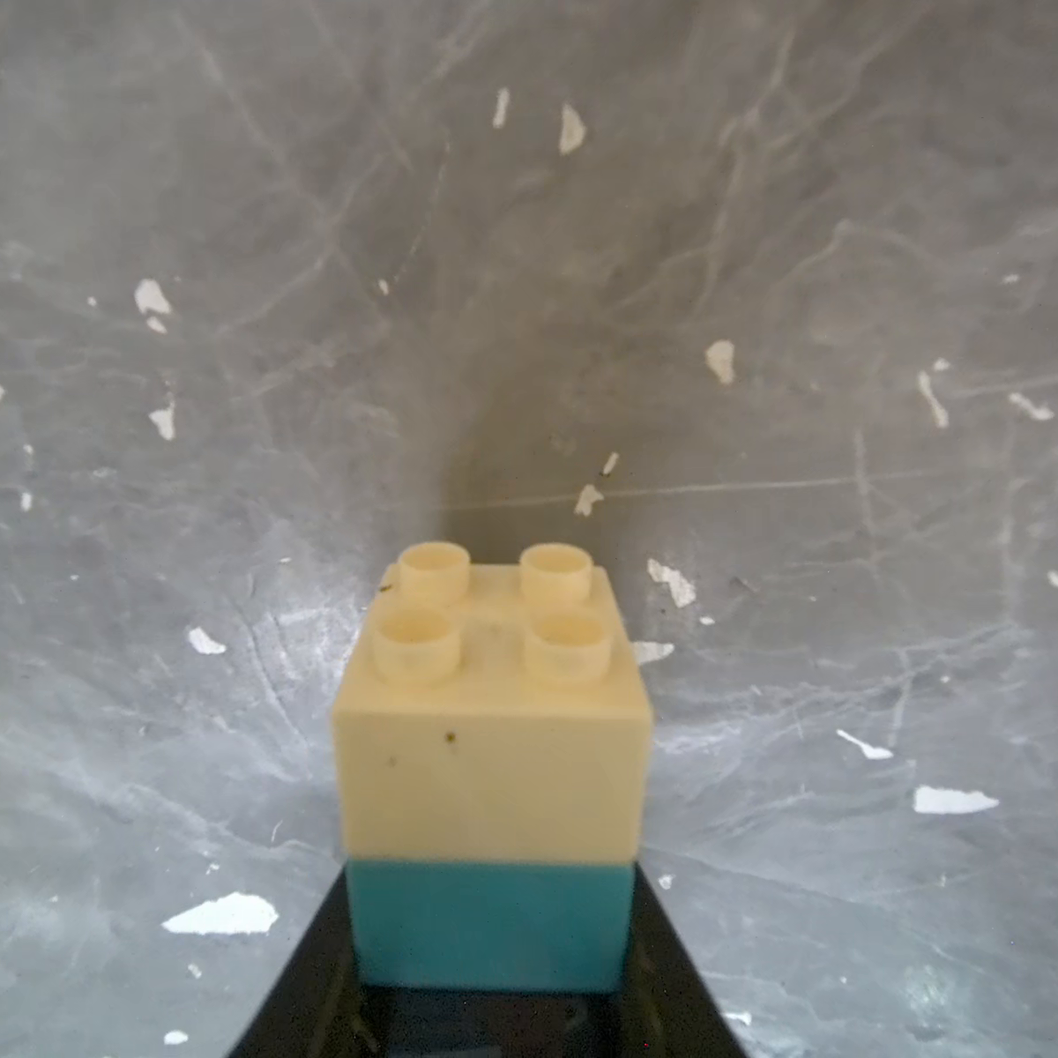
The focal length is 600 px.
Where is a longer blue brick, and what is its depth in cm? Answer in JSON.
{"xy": [491, 927], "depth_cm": 6.9}
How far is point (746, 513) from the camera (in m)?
0.102
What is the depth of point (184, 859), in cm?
13.1
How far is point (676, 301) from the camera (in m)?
0.091
